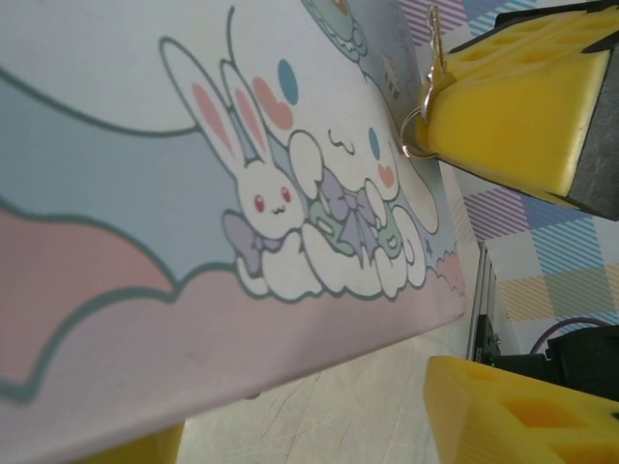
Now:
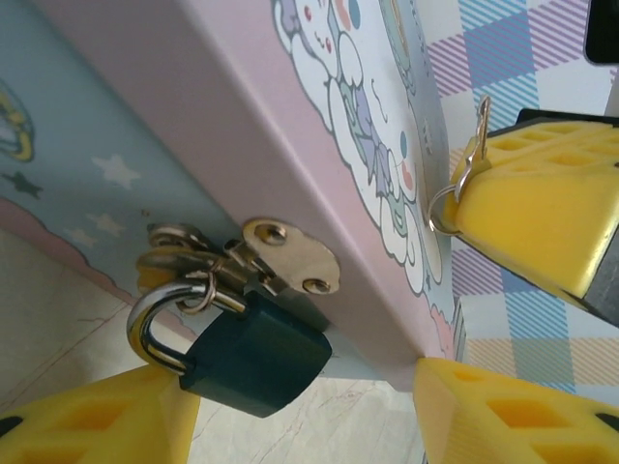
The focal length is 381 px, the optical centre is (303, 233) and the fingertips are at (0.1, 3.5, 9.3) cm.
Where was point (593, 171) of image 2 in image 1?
[558, 63]
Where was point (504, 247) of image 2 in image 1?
[478, 159]
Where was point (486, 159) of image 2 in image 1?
[449, 73]
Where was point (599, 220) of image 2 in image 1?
[570, 113]
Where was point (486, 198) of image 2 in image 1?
[453, 113]
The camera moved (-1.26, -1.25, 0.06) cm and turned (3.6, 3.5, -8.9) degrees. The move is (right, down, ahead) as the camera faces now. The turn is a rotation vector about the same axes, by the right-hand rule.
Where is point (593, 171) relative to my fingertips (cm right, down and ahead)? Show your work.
Match in image 1: (558, 63)
Lens distortion: small
Corrected for the turn = (558, 63) rotated by (-3.6, -3.5, 8.9) degrees = (540, 134)
Shift in x = 540 - 593 = -53 px
Pixels from centre = 540 - 303 = 237 px
Depth = (focal length · move right - pixels from centre · move ahead) / shift = (381 · (-1.26) - 237 · 0.06) / (-53) = (-480.06 - 14.22) / (-53) = -494.28 / (-53) = 9.3 cm
Right of the camera = (x - centre x) · depth / focal length = (593 - 303) · 9.3 / 381 = 7.1 cm
Down from the camera = (y - centre y) · depth / focal length = (171 - 233) · 9.3 / 381 = -1.5 cm
Offset = (right, down, depth) - fingertips = (7.1, -1.5, 9.3) - (0.1, 3.5, 9.3) = (7.0, -5.0, 0.0) cm
Between the fingers? no
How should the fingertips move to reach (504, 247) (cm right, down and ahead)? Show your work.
Match in image 1: (478, 159)
Lens distortion: small
Corrected for the turn = (478, 159) rotated by (-3.6, -3.5, 8.9) degrees = (456, 210)
Shift in x = 456 - 504 = -48 px
Pixels from centre = 456 - 303 = 153 px
Depth = (focal length · move right - pixels from centre · move ahead) / shift = (381 · (-1.26) - 153 · 0.06) / (-48) = (-480.06 - 9.18) / (-48) = -489.24 / (-48) = 10.2 cm
Right of the camera = (x - centre x) · depth / focal length = (504 - 303) · 10.2 / 381 = 5.4 cm
Down from the camera = (y - centre y) · depth / focal length = (247 - 233) · 10.2 / 381 = 0.4 cm
Offset = (right, down, depth) - fingertips = (5.4, 0.4, 10.2) - (0.1, 3.5, 9.3) = (5.3, -3.1, 0.9) cm
Between the fingers? no
